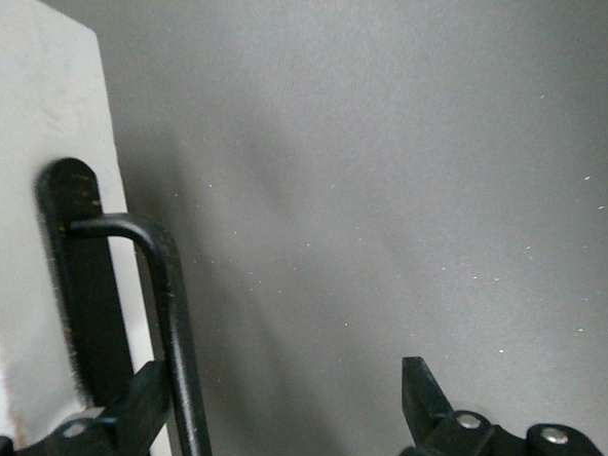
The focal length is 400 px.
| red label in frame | false |
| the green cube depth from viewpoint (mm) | no green cube in this image |
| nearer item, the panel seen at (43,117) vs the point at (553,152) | panel seen at (43,117) |
